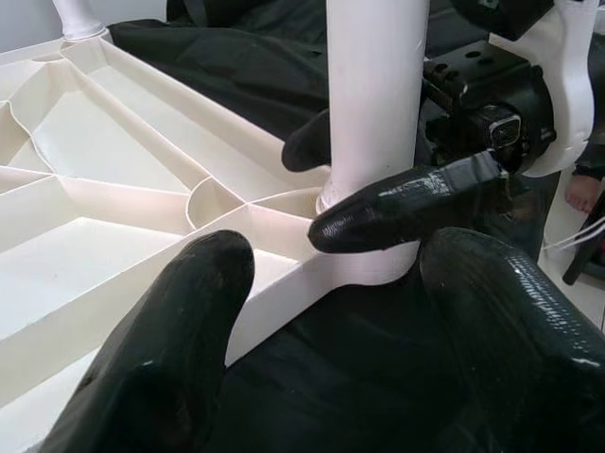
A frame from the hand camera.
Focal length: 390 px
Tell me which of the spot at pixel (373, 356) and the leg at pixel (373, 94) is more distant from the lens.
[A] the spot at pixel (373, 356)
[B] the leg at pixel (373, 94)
A
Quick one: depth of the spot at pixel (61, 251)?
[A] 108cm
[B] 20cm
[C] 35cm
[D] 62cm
B
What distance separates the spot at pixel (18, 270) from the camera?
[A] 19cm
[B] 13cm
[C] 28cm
A
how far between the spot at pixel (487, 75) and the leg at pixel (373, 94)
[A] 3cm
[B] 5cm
B
